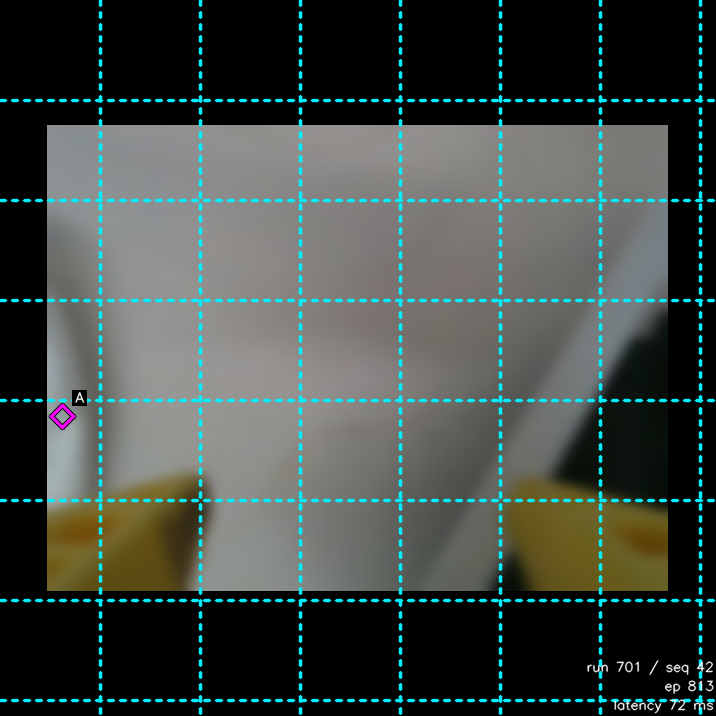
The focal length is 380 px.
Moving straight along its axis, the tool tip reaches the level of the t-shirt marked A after 3.6 inches.
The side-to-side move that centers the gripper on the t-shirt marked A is 6.1 inches left.
